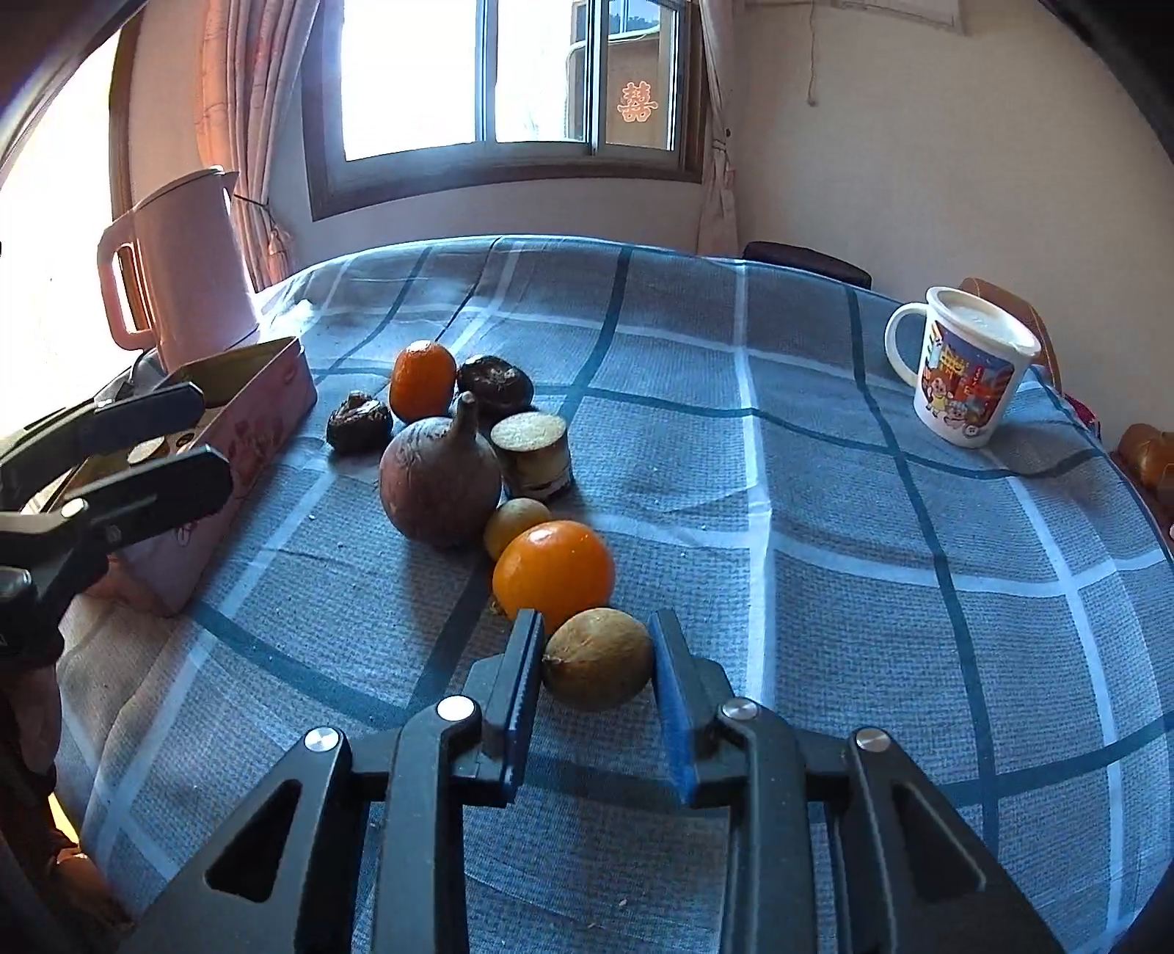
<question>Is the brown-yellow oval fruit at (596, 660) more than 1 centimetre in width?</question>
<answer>yes</answer>
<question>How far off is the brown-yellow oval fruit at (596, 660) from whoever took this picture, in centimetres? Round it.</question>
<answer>10 centimetres</answer>
